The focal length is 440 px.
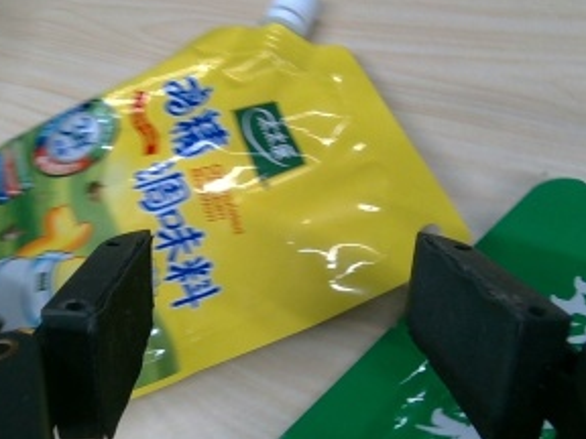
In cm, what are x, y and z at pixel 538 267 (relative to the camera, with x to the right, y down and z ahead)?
(7.2, 1.4, 14.0)

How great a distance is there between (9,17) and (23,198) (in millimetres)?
167

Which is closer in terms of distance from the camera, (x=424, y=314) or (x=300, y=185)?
(x=424, y=314)

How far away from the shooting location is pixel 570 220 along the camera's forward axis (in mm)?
140

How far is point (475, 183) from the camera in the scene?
0.539ft

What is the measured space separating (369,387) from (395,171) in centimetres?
7.0

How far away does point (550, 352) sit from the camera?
0.234 feet

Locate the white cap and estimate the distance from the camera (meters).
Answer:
[294, 5], 0.194 meters

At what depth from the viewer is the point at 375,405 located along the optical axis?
13.8 centimetres

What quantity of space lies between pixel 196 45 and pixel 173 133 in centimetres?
4.9

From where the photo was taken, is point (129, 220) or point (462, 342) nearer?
point (462, 342)

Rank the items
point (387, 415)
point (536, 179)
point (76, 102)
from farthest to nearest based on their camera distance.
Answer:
point (76, 102)
point (536, 179)
point (387, 415)

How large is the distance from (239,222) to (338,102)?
60mm

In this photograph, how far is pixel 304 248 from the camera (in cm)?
15.2

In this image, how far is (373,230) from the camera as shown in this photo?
0.146 m

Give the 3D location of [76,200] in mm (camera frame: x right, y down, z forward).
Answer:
(-88, -8, 171)

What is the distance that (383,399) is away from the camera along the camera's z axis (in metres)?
0.138

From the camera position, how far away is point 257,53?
0.610ft

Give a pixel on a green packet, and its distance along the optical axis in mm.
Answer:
[580,279], 137 mm
